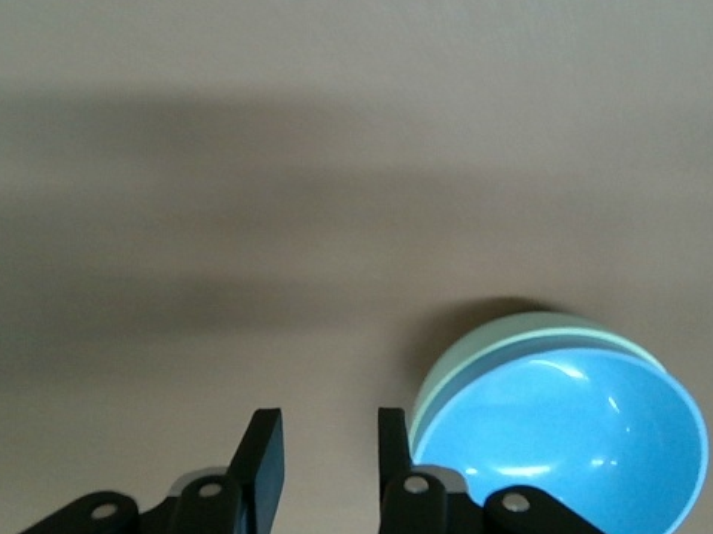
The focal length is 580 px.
How much reach is still needed along the approach axis to get level with the single green bowl at (481,356) in millimeters? Return JSON.
=> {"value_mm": 96}
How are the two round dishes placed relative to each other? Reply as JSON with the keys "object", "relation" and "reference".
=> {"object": "blue bowl", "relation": "in", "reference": "green bowl"}
From the jaws, how far left or right is the single green bowl at (481,356) in millimeters? Return JSON. Count right as positive.
=> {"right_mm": 62}
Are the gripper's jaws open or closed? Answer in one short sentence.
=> The gripper's jaws are open.
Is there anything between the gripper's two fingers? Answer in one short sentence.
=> No, the space between the two fingers is empty.
